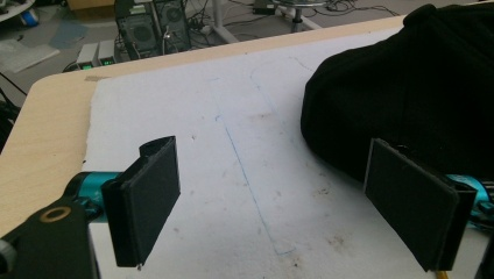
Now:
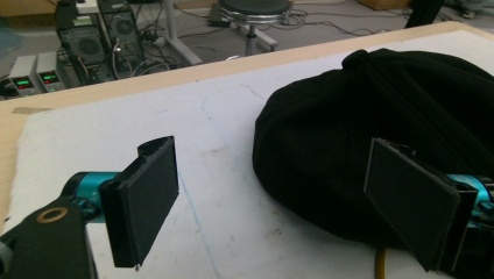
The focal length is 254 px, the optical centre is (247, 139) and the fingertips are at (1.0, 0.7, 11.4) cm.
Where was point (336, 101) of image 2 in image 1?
[394, 59]
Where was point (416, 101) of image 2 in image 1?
[493, 54]
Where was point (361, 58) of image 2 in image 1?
[427, 13]
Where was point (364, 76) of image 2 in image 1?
[429, 30]
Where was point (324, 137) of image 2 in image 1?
[379, 96]
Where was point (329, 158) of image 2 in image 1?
[383, 116]
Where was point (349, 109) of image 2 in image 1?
[409, 66]
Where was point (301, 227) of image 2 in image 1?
[349, 188]
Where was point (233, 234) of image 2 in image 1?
[280, 189]
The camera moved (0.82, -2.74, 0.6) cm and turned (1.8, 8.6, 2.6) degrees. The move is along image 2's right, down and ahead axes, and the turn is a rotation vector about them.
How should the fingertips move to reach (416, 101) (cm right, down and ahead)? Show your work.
In image 1: (493, 54)
Lens distortion: small
With the camera's turn undone = (493, 54) rotated by (-1.8, -8.6, -2.6) degrees = (423, 63)
Shift in y = 63 - 101 = -38 px
Pixels from centre = 63 - 139 = -76 px
Depth = (focal length * move down - pixels from centre * move ahead) / shift = (254 * (-2.74) - (-76) * 0.6) / (-38) = (-695.96 - (-45.6)) / (-38) = -650.36 / (-38) = 17.1 cm
Right of the camera = (x - centre x) * depth / focal length = (416 - 247) * 17.1 / 254 = 11.4 cm
Down from the camera = (y - centre y) * depth / focal length = (101 - 139) * 17.1 / 254 = -2.6 cm
From the fingertips = (right, down, depth) - fingertips = (11.4, -2.6, 17.1) - (1.0, 0.7, 11.4) = (10.4, -3.3, 5.7) cm
Between the fingers? no
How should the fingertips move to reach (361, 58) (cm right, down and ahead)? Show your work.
In image 1: (427, 13)
Lens distortion: small
With the camera's turn undone = (427, 13) rotated by (-1.8, -8.6, -2.6) degrees = (368, 26)
Shift in y = 26 - 58 = -32 px
Pixels from centre = 26 - 139 = -113 px
Depth = (focal length * move down - pixels from centre * move ahead) / shift = (254 * (-2.74) - (-113) * 0.6) / (-32) = (-695.96 - (-67.8)) / (-32) = -628.16 / (-32) = 19.6 cm
Right of the camera = (x - centre x) * depth / focal length = (361 - 247) * 19.6 / 254 = 8.8 cm
Down from the camera = (y - centre y) * depth / focal length = (58 - 139) * 19.6 / 254 = -6.3 cm
From the fingertips = (right, down, depth) - fingertips = (8.8, -6.3, 19.6) - (1.0, 0.7, 11.4) = (7.8, -7.0, 8.2) cm
Between the fingers? no
